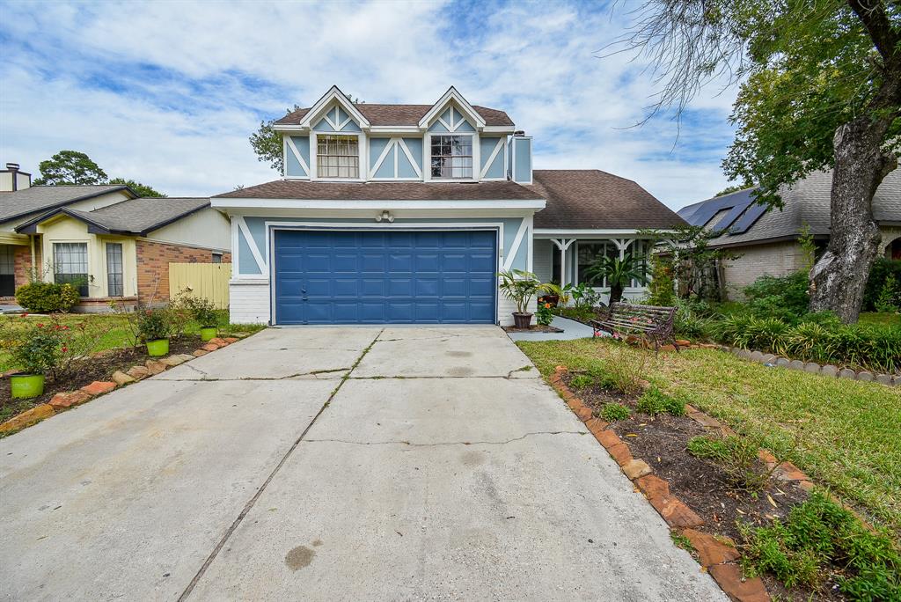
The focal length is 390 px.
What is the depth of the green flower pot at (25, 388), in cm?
450.8
